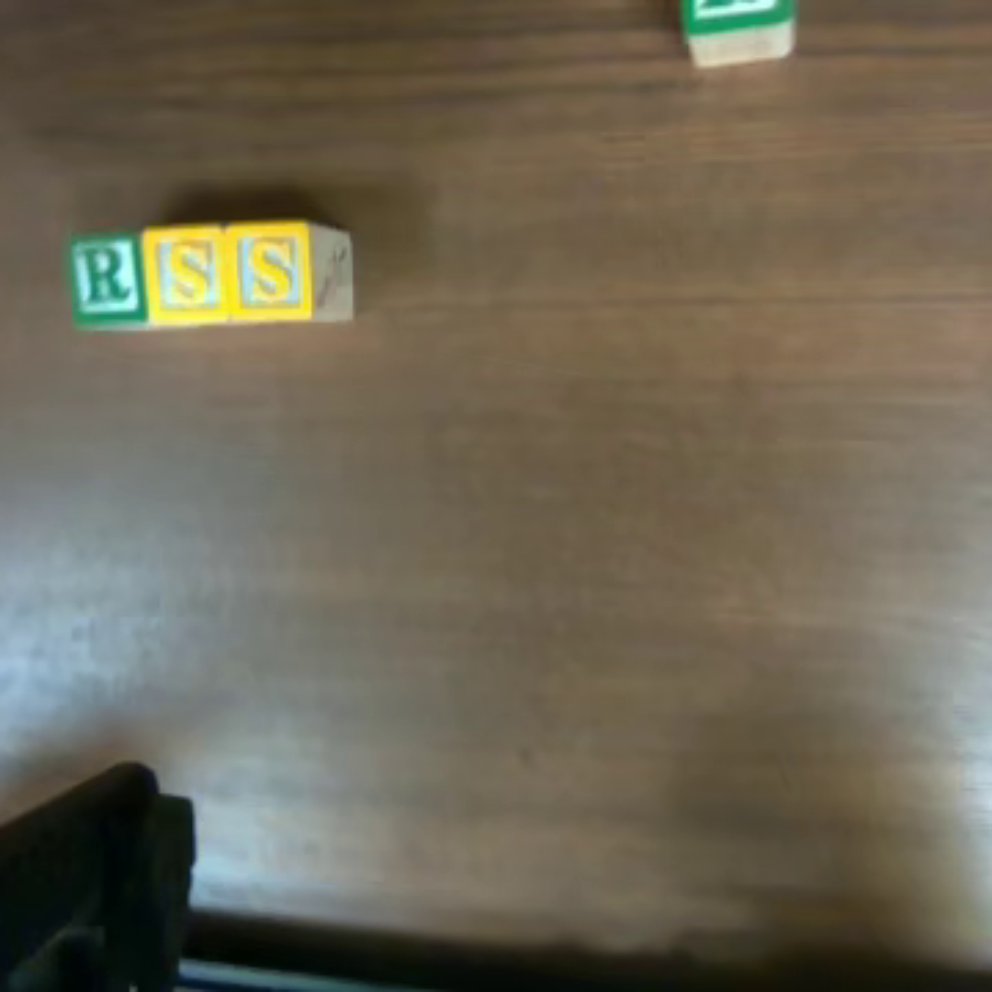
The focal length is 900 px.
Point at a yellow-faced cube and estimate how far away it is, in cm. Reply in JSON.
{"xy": [180, 249], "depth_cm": 29.4}
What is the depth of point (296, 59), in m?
0.31
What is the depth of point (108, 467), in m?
0.35
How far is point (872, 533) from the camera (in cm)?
29.5
